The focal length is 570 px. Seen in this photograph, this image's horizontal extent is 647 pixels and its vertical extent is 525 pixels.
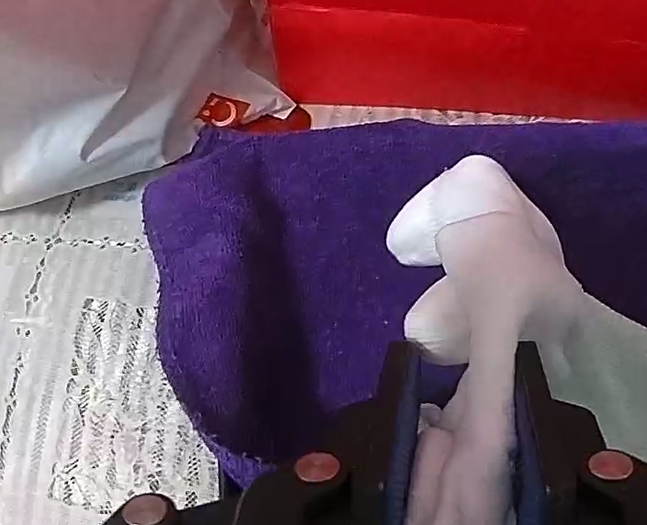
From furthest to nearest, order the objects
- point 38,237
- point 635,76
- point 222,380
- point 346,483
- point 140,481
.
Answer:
1. point 38,237
2. point 635,76
3. point 140,481
4. point 222,380
5. point 346,483

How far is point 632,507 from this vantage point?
0.204 ft

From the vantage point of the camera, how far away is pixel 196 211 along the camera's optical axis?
17.7 centimetres

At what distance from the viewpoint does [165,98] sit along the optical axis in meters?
0.209

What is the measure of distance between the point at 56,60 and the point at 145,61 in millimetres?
40

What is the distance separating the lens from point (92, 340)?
197 mm

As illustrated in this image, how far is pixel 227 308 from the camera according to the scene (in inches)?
6.26

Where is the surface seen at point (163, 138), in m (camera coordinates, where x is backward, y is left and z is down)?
(-0.213, 0.065, -0.047)

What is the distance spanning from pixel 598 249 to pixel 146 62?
18.4 cm

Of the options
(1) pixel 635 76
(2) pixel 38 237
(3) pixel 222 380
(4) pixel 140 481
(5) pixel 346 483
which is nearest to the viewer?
(5) pixel 346 483

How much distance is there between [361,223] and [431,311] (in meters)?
0.070

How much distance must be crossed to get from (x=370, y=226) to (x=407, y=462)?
0.113 meters

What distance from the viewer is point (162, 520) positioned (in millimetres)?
73

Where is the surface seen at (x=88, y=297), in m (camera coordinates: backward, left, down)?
(-0.205, 0.092, 0.015)

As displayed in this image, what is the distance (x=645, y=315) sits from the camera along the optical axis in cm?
17.8

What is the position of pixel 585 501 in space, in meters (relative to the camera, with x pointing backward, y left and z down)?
(-0.069, -0.035, 0.035)

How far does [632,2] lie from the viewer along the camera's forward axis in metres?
0.168

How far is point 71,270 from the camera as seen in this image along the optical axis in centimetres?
21.1

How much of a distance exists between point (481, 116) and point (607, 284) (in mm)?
93

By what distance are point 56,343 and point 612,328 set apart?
192 mm

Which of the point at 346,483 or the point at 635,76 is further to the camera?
the point at 635,76

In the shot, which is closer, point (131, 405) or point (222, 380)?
point (222, 380)

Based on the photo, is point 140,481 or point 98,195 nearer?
point 140,481
